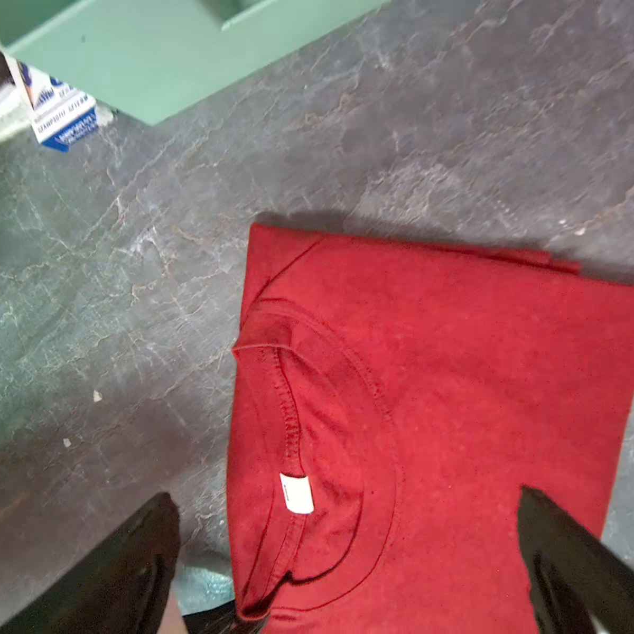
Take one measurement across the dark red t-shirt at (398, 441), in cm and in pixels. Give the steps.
Physical size ≈ 23.3 cm
Edges: (232, 425), (616, 462)
Size in the image = √((616 - 232)² + (462 - 425)²) = 386 px
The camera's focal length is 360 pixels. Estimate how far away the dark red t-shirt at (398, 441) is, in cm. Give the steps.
Distance from the camera = focal length · physical size / size in the image = 360 · 23.3 / 386 = 21.7 cm
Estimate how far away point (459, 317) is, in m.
0.201
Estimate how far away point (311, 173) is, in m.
0.223
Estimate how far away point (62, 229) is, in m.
0.261
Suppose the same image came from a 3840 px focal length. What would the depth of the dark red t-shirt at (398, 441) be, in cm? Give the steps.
Distance from the camera = focal length · physical size / size in the image = 3840 · 23.3 / 386 = 231.8 cm
